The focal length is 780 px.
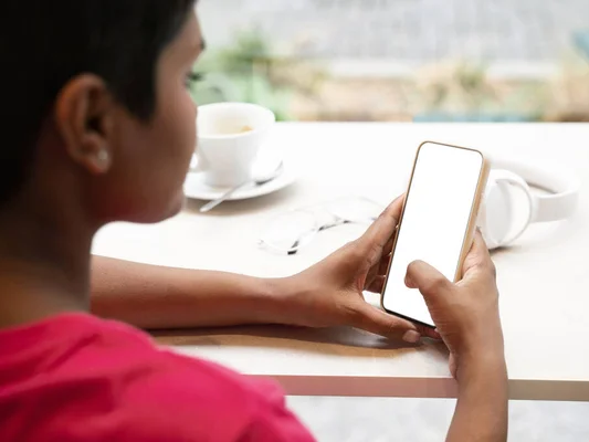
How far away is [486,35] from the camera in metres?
1.66

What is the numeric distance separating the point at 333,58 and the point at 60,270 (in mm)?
1355

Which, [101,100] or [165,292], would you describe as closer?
[101,100]

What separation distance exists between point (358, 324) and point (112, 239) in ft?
1.04

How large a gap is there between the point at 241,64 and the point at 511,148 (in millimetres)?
835

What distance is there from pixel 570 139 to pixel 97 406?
2.80 feet

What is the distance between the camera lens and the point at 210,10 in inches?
66.0

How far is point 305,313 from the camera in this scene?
2.23ft

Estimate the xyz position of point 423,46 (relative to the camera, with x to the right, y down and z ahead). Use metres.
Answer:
(0.28, -0.38, 1.69)

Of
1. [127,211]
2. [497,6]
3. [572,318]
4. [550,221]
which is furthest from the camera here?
[497,6]

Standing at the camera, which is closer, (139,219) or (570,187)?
(139,219)

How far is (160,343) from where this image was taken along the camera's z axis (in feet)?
2.24

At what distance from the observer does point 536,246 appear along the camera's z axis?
810mm

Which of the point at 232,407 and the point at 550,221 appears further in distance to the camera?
the point at 550,221

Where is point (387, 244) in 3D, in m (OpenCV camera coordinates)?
(0.09, 0.02, 0.73)

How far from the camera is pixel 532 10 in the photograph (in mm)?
1603

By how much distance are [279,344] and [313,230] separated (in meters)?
0.21

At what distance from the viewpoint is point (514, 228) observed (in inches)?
32.0

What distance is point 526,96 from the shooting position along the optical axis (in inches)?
66.2

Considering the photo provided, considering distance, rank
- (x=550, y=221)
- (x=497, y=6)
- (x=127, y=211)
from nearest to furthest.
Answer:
(x=127, y=211)
(x=550, y=221)
(x=497, y=6)

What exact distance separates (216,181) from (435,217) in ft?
1.11

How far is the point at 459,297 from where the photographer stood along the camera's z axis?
639mm

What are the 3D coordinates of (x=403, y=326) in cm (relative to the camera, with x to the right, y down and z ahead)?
(9, 9, 66)
